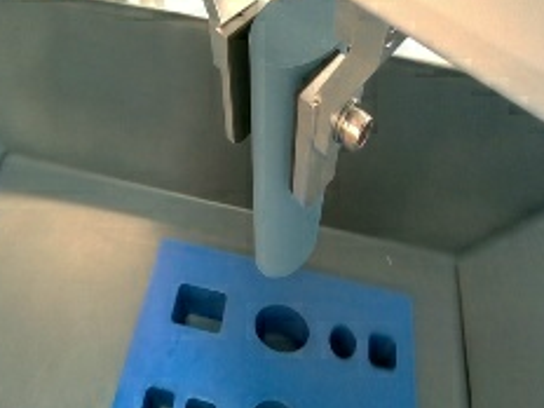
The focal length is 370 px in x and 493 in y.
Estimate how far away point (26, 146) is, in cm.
43.3
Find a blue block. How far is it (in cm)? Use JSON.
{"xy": [221, 350], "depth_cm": 30.0}
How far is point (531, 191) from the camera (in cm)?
33.9
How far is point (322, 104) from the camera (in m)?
0.11
